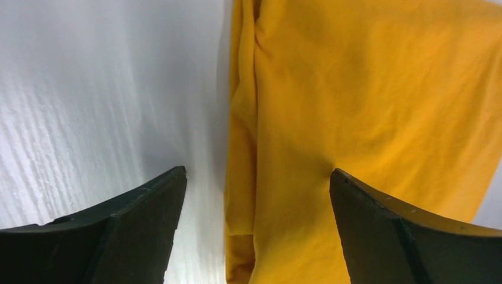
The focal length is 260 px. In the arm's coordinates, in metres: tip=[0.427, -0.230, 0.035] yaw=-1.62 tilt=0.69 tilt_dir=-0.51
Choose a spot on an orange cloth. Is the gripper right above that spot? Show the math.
Orange cloth: at (367, 106)
Where the gripper would land: (255, 175)
Offset right in the picture ≈ 0.070 m
Offset up in the picture ≈ 0.038 m
Picture right, in the arm's axes = (cos(yaw), sin(yaw)) = (cos(-1.62), sin(-1.62)) = (-0.049, -0.999)
Picture up, in the arm's axes = (-sin(yaw), cos(yaw)) = (0.999, -0.049)
Move = offset right * picture right + offset up * picture up = 0.070 * (-0.049, -0.999) + 0.038 * (0.999, -0.049) = (0.035, -0.072) m
Goal = tip + move = (0.427, -0.230) + (0.035, -0.072) = (0.462, -0.302) m
Distance to move = sqrt(0.035^2 + (-0.072)^2) = 0.080 m
Lined up (within 0.02 m)? 0.080 >= 0.02, so no
